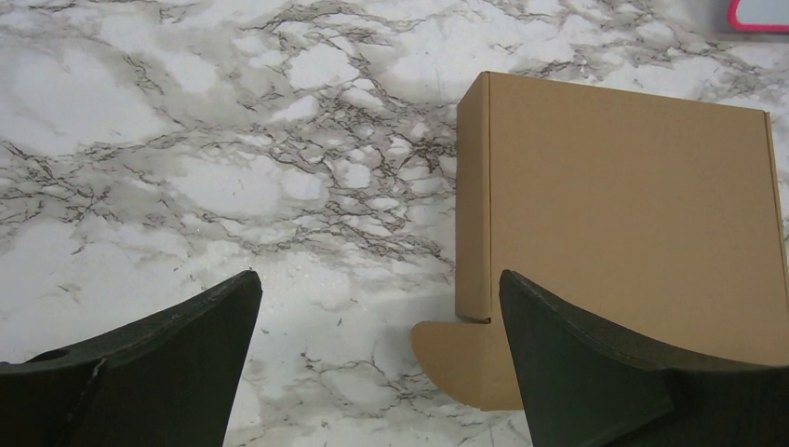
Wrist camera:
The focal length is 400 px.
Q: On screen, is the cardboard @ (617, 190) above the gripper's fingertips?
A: yes
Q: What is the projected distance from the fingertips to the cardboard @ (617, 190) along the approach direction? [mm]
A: 133 mm
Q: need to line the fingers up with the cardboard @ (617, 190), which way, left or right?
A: right
